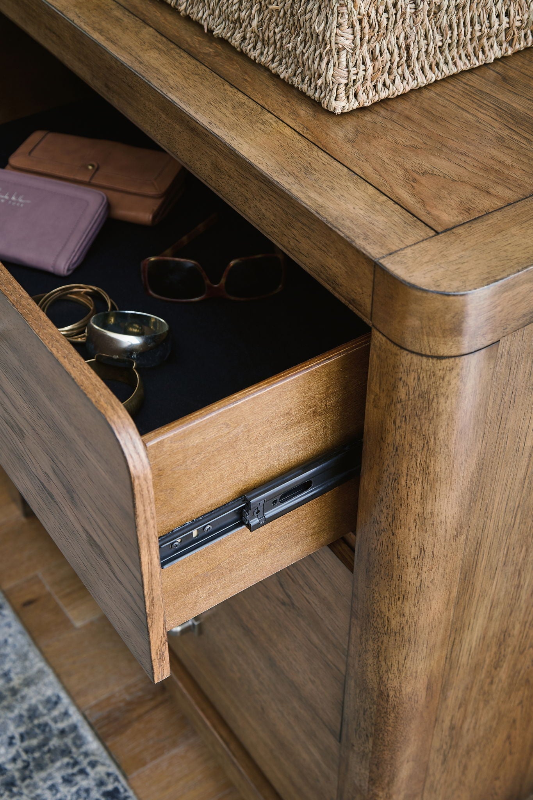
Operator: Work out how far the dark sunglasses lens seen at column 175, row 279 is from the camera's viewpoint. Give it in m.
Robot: ~1.165 m
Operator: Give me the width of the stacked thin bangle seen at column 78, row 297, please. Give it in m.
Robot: ~0.074 m
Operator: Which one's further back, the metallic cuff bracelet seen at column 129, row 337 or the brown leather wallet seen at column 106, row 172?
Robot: the brown leather wallet
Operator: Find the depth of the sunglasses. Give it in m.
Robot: ~1.163 m
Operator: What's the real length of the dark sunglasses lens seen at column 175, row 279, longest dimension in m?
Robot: ~0.055 m
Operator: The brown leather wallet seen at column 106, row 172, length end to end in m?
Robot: ~0.172 m
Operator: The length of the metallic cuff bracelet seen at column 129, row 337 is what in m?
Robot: ~0.074 m
